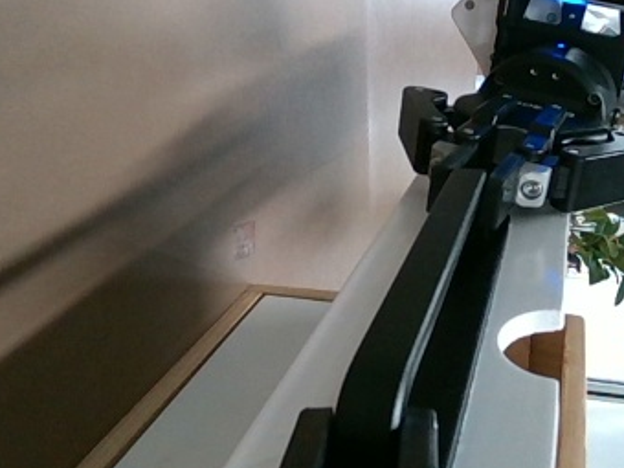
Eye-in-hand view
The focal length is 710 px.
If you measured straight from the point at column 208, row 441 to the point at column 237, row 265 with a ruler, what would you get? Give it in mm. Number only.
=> 135
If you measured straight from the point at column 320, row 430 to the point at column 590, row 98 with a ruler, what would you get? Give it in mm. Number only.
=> 238
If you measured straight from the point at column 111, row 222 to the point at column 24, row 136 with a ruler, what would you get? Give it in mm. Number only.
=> 63
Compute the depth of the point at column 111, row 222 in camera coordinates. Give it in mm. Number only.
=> 321
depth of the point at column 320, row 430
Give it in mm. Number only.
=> 154
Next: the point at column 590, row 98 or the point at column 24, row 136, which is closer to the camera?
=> point at column 24, row 136
